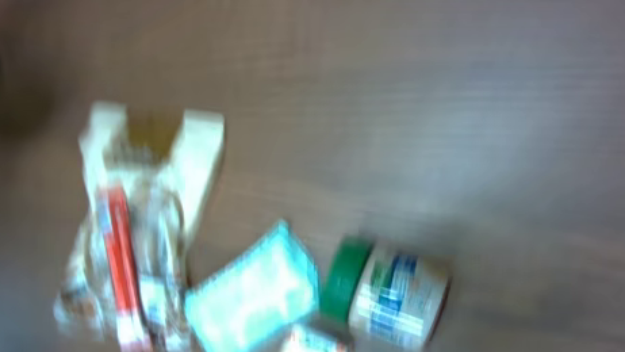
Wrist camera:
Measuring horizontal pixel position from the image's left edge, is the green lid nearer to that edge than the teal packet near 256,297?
no
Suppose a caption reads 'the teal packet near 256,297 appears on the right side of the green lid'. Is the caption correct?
no
